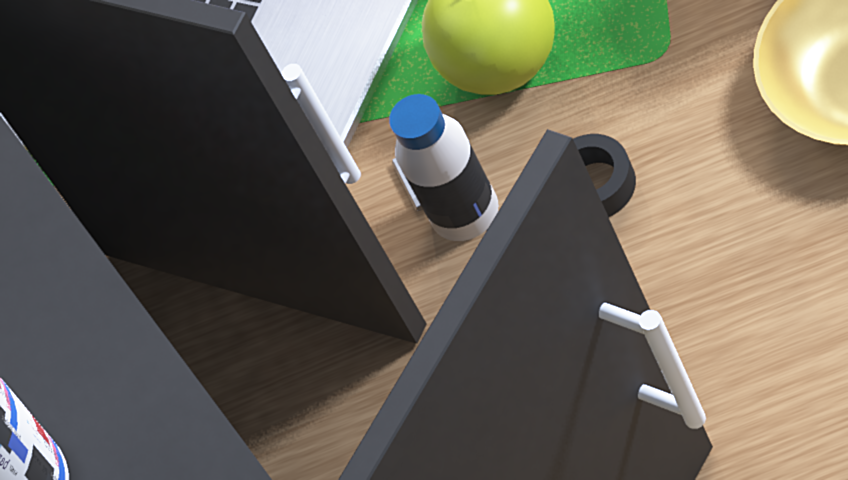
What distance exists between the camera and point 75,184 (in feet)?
5.994

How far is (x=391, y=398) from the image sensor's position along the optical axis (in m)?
1.409

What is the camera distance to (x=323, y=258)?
1759 mm

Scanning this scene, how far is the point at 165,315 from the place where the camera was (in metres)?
1.880

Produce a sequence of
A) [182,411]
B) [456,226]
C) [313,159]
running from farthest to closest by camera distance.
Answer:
[456,226] → [313,159] → [182,411]

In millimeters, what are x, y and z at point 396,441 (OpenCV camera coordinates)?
(-13, 92, 1402)

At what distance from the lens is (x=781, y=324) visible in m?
1.754

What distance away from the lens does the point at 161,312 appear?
188.2cm

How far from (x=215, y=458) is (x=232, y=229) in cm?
37.7

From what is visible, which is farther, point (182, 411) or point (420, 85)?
point (420, 85)

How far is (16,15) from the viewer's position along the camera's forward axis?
64.74 inches

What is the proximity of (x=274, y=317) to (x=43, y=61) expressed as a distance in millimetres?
254

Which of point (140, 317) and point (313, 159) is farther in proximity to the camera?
point (313, 159)

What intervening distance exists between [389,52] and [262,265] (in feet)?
0.624

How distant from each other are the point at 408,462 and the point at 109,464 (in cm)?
14.1

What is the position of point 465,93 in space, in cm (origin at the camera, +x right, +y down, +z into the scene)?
(2.6, -9.1, 190.0)

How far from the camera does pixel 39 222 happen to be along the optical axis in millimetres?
1520

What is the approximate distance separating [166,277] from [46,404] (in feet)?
1.430

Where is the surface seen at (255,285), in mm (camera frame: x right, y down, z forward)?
(-101, 27, 1845)

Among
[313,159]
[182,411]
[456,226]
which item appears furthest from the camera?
[456,226]

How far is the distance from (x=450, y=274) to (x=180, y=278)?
0.175 metres

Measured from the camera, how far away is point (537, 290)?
147.6 centimetres
